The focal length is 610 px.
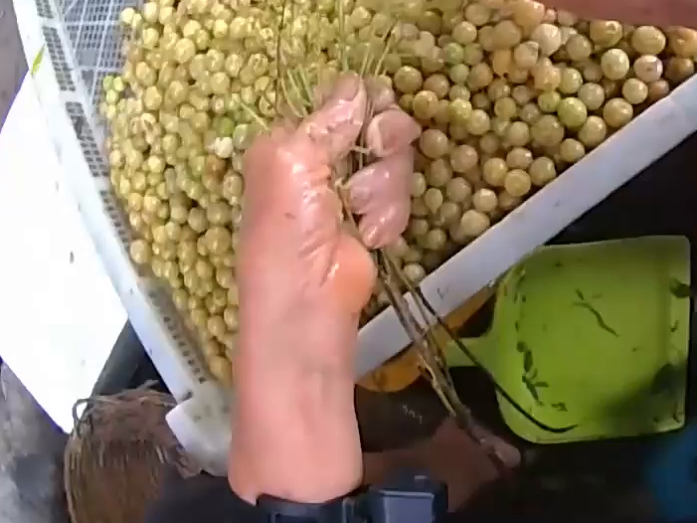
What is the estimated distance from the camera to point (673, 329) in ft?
1.996

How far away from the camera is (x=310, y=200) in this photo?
0.255 m

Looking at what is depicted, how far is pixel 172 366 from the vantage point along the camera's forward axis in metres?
0.456

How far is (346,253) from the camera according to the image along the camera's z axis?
0.268 m

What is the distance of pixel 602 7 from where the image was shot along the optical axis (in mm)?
196

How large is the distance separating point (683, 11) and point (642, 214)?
0.468 meters

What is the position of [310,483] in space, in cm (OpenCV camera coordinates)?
(-2.3, 9.9, 26.6)

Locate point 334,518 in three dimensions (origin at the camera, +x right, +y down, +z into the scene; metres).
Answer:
(-0.014, 0.118, 0.270)

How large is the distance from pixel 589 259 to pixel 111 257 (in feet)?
1.619

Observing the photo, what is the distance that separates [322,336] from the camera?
10.48 inches

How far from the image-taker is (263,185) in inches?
10.18

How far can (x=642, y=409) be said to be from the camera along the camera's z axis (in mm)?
630

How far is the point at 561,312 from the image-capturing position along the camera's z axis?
669 mm

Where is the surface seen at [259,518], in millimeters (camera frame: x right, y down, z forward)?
(-49, 117, 267)
